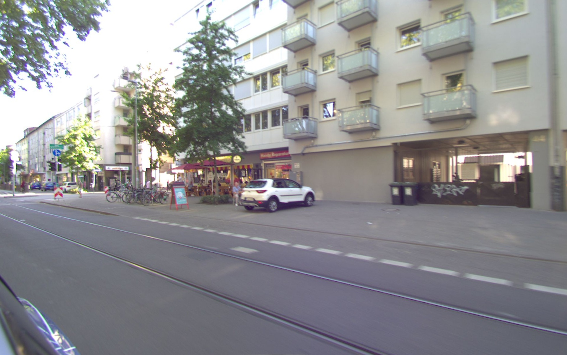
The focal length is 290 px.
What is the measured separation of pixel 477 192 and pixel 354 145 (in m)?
6.07

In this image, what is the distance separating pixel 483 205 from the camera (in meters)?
12.6

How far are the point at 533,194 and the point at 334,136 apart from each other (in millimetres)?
9165

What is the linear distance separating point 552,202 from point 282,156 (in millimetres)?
14097

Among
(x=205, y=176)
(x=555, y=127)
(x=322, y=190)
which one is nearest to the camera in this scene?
(x=555, y=127)

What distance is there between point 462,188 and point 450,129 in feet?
8.42

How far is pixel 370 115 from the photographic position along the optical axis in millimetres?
14388

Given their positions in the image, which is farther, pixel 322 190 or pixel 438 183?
pixel 322 190

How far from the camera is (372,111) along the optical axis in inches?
569

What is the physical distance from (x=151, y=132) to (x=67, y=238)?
17169 mm

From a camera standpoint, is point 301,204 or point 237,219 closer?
point 237,219

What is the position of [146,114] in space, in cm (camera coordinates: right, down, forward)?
(-1139, -519, 2521)

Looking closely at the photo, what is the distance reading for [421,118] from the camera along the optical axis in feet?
45.2

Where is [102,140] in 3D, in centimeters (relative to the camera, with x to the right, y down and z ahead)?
(-2581, -519, 4315)

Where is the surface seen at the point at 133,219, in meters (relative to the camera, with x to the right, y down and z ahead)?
(-5.88, 1.69, 11.87)

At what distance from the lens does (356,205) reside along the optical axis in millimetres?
14999

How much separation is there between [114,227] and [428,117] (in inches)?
504

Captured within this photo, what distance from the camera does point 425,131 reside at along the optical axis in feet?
44.8

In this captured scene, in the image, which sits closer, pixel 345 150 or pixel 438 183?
pixel 438 183

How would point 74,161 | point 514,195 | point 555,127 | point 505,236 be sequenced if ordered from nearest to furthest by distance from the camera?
point 505,236, point 555,127, point 514,195, point 74,161

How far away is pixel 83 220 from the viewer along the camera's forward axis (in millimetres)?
11860

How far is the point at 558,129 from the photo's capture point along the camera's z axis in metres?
10.7

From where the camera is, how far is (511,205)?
1192cm
